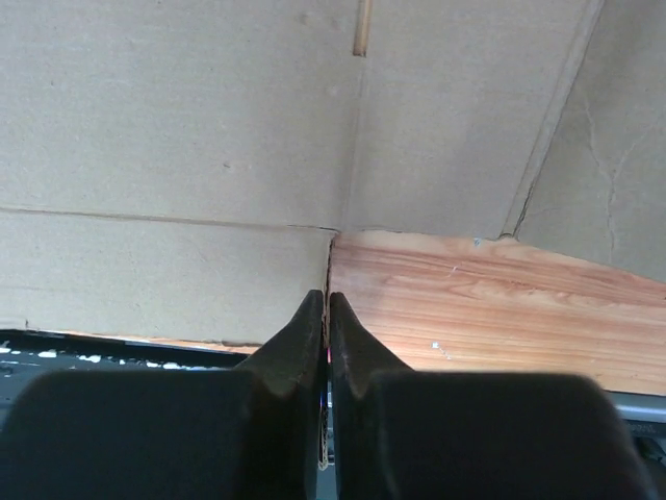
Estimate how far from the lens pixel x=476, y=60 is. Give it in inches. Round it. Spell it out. five inches
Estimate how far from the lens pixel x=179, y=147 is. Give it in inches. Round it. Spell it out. five inches
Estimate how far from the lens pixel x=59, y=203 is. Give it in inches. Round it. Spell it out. six inches
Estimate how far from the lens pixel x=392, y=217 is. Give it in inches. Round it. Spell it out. six inches
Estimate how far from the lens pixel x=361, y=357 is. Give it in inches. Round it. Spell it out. three inches
